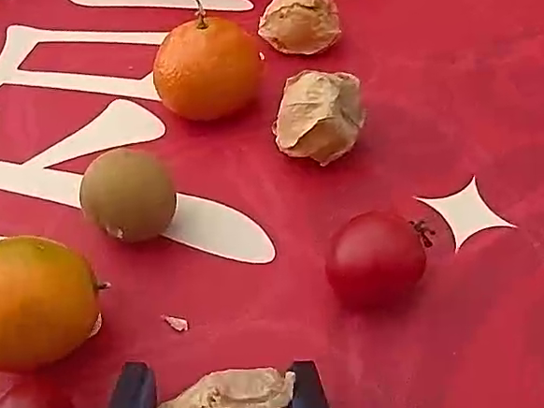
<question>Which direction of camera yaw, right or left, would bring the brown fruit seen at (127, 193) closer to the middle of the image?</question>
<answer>left</answer>
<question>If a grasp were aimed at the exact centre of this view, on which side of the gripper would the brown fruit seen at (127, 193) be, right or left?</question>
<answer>left</answer>
